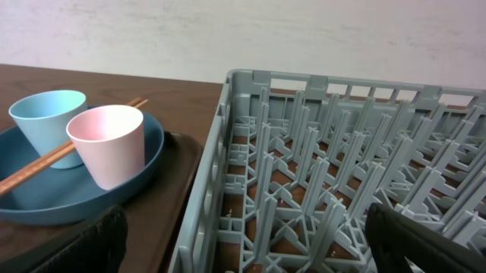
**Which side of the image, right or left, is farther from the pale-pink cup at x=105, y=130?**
right

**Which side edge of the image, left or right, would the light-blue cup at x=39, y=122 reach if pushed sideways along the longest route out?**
right

